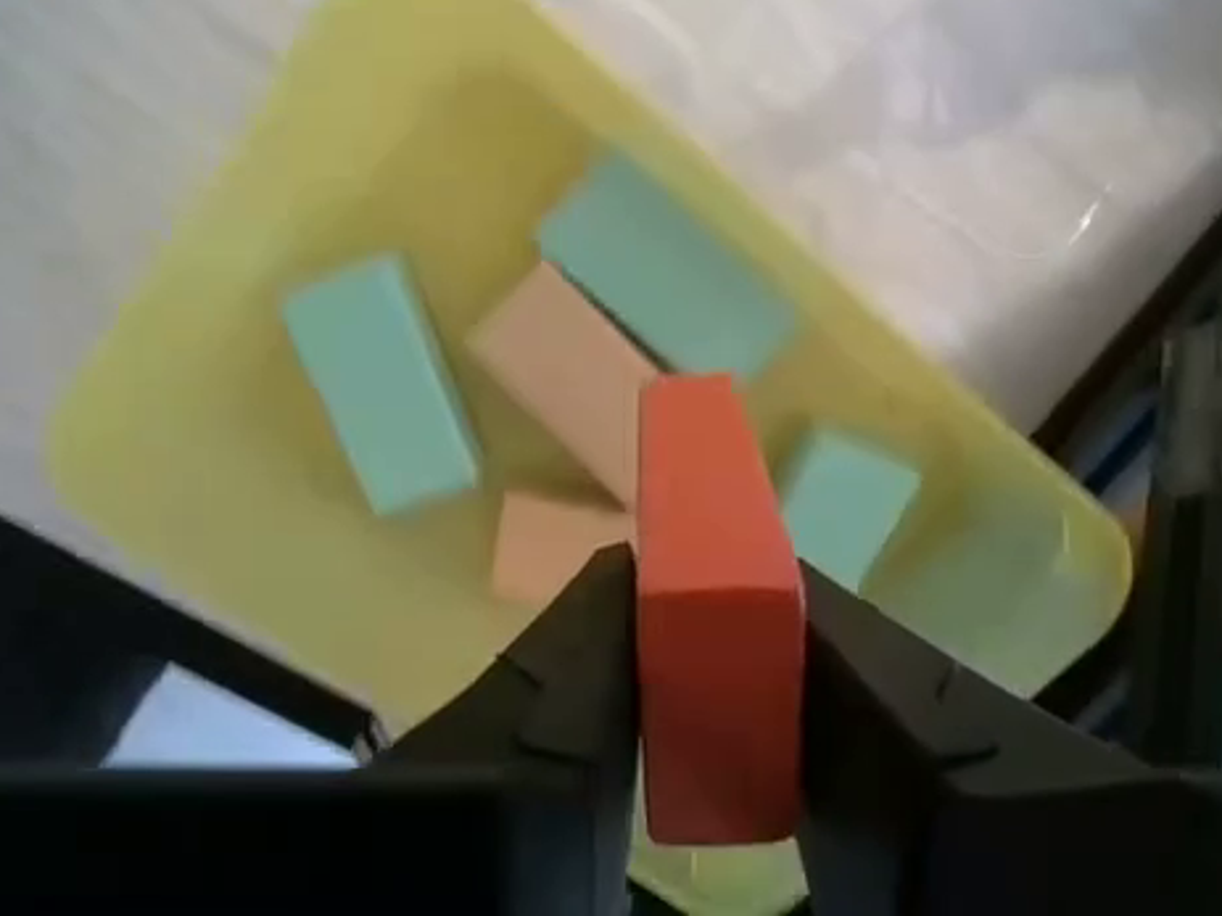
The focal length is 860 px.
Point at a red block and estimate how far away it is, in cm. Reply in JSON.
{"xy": [721, 613], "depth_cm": 7.2}
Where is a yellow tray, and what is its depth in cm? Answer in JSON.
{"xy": [434, 125], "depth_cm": 20.9}
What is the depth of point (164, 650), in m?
0.259
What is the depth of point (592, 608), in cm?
8.3
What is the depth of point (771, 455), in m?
0.236
